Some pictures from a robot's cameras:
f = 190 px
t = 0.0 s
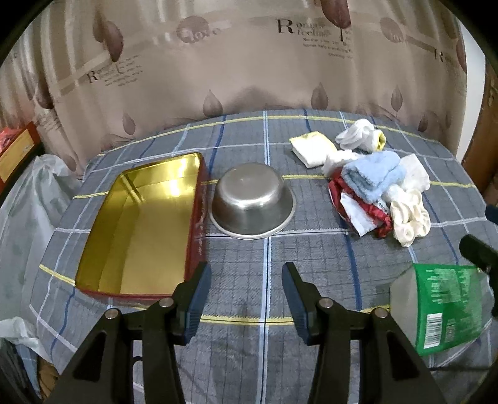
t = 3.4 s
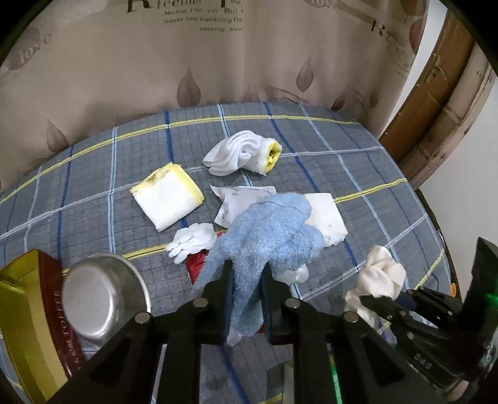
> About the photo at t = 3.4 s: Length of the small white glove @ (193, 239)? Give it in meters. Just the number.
0.051
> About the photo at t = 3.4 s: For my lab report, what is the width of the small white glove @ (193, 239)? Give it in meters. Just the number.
0.027
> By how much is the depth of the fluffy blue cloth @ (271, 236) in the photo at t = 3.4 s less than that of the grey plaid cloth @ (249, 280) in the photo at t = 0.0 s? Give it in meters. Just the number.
0.080
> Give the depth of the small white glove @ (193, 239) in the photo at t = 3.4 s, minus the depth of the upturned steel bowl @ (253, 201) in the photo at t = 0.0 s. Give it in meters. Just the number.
-0.059
